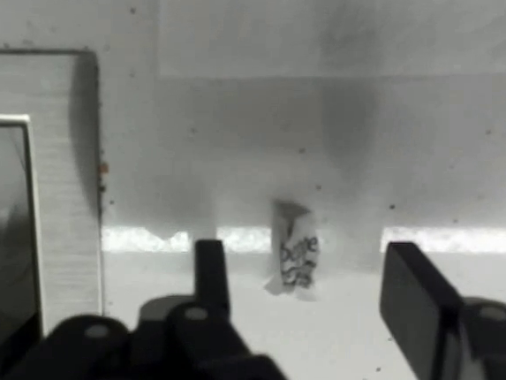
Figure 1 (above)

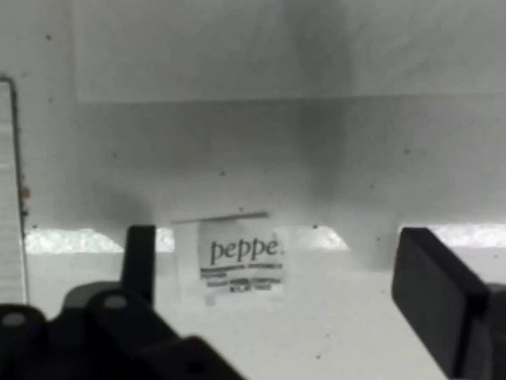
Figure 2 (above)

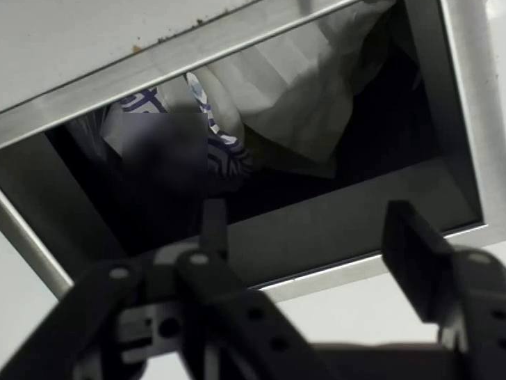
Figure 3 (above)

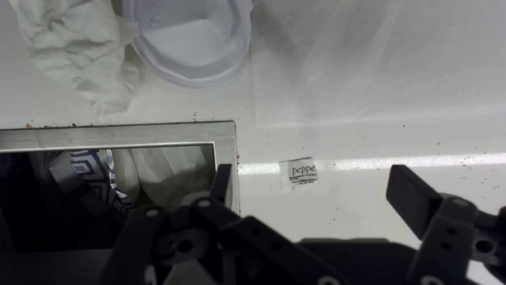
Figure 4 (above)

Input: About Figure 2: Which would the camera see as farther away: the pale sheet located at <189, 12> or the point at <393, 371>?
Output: The point at <393, 371>.
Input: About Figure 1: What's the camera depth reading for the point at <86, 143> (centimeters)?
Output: 16.3 cm.
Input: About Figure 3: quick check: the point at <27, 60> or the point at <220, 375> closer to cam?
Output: The point at <220, 375>.
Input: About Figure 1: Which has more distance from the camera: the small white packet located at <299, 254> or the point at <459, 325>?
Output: The small white packet located at <299, 254>.
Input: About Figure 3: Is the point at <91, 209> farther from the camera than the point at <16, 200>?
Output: Yes.
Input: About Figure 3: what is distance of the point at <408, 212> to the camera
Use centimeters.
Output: 15.7 cm.
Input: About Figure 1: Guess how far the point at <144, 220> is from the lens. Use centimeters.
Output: 17.5 cm.
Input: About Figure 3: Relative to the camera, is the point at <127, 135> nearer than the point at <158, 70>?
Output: No.
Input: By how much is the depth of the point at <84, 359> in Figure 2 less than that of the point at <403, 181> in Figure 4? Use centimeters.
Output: 3.1 cm.
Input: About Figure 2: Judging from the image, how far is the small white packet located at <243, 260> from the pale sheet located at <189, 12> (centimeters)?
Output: 6.8 cm.
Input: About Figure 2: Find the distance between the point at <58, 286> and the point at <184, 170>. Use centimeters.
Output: 4.9 cm.
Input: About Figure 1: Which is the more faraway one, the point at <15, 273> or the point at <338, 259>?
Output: The point at <15, 273>.
